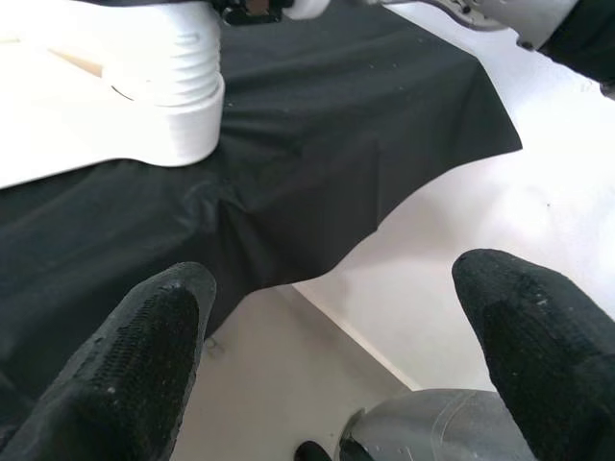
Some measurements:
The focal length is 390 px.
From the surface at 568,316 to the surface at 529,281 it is 1.1 cm.
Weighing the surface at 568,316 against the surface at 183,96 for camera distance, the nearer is the surface at 568,316.
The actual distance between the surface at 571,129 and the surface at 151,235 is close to 43.6 cm.
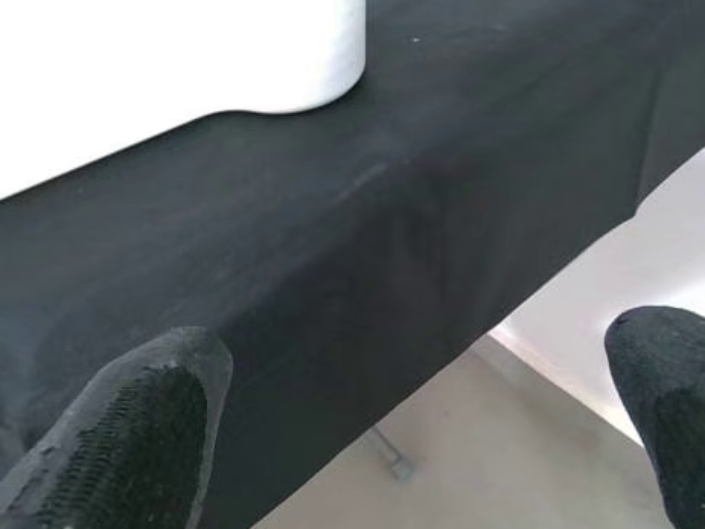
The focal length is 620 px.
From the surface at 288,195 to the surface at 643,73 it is 19.2 cm.
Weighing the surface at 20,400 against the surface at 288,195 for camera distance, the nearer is the surface at 20,400.
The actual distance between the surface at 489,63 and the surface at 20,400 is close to 21.5 cm.
